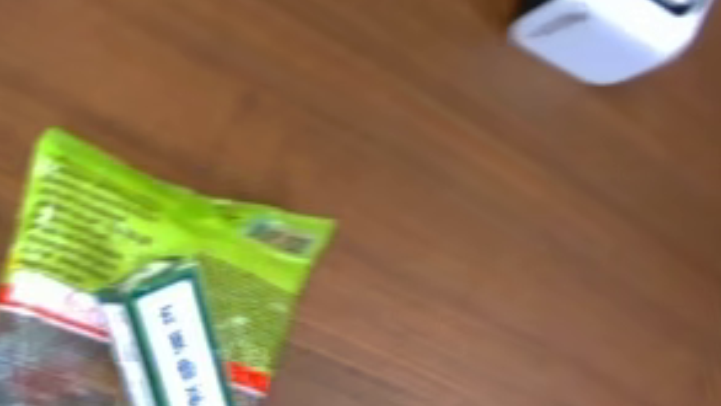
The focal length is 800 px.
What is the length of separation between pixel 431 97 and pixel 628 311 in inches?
7.60

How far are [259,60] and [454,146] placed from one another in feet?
0.41

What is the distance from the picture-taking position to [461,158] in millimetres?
453

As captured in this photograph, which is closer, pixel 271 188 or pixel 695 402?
pixel 271 188

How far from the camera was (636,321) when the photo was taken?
52.6 centimetres

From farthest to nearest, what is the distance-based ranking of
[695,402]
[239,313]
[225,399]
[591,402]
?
1. [695,402]
2. [591,402]
3. [239,313]
4. [225,399]

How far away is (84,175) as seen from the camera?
299mm

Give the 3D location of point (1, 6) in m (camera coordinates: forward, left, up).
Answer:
(0.313, 0.149, 0.082)

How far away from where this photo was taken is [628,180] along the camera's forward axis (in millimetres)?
532

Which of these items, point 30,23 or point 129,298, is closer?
point 129,298

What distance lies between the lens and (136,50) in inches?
13.65

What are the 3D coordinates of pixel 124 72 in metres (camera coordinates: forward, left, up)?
(0.343, 0.105, 0.058)

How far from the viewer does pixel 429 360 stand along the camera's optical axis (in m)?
0.43

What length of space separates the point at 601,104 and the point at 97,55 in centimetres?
32.1

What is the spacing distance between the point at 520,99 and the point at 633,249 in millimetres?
127

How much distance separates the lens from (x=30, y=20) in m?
0.32

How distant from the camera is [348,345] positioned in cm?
39.9

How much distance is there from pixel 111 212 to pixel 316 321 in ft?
0.42

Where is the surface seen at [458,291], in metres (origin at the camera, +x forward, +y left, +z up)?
(0.444, -0.051, -0.048)

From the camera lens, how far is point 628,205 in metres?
0.53

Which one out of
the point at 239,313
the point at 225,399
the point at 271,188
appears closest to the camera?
the point at 225,399

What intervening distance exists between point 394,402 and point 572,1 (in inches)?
8.96
